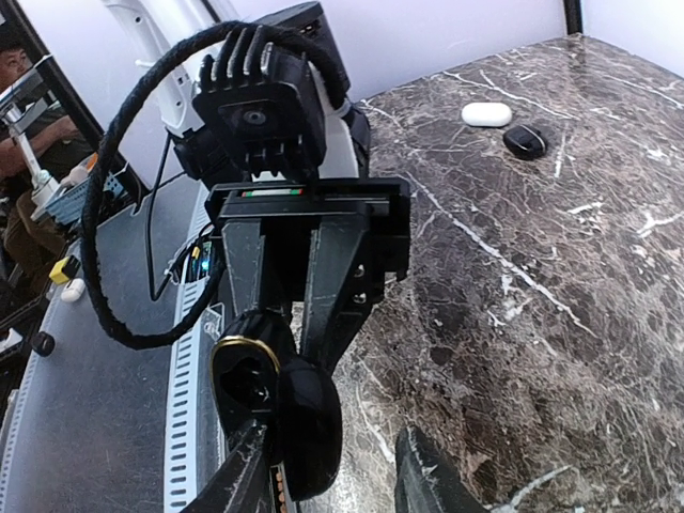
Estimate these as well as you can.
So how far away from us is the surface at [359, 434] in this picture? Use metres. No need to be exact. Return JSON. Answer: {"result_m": 0.24}
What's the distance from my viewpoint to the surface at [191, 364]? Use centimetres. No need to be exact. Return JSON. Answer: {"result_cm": 34}
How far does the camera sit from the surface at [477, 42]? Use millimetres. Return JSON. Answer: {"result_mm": 610}
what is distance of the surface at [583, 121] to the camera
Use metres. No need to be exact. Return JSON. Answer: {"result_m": 0.37}
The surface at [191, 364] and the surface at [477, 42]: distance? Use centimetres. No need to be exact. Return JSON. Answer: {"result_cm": 74}
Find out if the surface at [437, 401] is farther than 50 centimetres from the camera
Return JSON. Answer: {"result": false}
